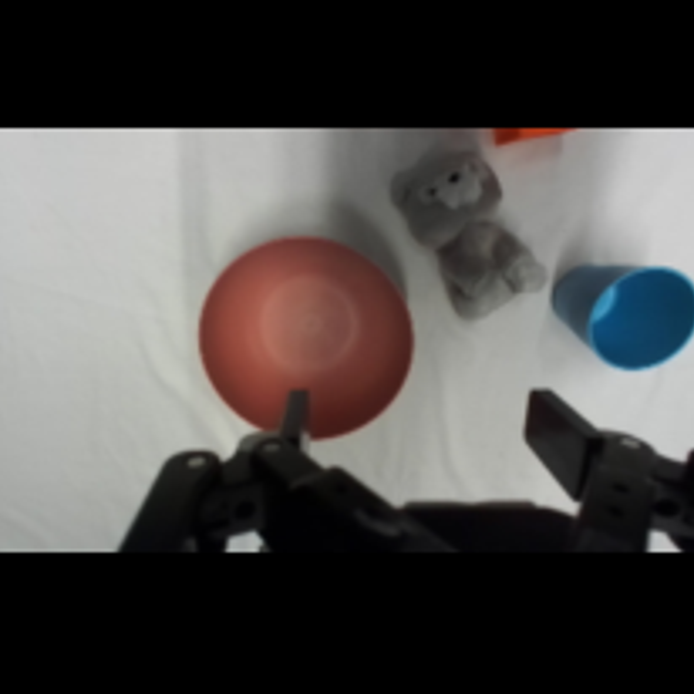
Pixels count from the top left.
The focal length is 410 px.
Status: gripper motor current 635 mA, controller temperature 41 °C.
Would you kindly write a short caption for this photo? Gripper above a bowl, plush toy and cup
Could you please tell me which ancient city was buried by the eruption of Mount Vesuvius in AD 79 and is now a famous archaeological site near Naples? Pompeii was buried by the eruption of Mount Vesuvius in AD 79.
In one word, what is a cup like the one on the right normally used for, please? Drinking
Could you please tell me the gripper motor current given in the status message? The gripper motor current is 635 mA.
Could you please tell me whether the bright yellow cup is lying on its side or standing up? The cup in the photo is actually blue, not yellow.
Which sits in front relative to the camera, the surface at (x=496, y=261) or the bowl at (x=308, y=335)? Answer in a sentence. The surface at (x=496, y=261) is closest.
